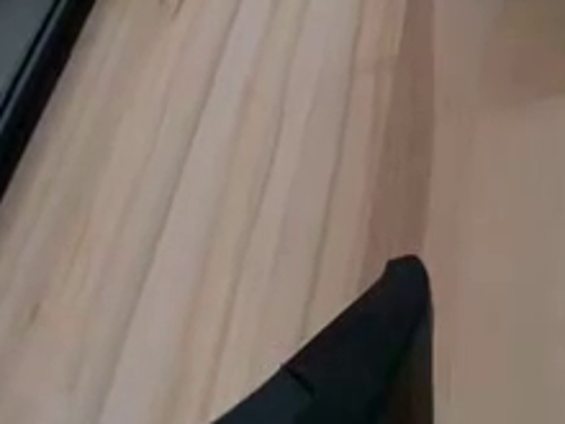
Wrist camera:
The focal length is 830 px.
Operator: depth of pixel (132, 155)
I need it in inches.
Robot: Approximately 18.8 in
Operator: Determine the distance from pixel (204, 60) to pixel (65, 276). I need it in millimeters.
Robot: Approximately 143 mm
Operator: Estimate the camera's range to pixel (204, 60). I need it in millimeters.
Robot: Approximately 494 mm
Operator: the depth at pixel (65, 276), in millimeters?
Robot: Approximately 450 mm
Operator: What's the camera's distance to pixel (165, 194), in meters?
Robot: Approximately 0.445 m
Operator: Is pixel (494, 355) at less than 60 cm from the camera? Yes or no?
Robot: Yes
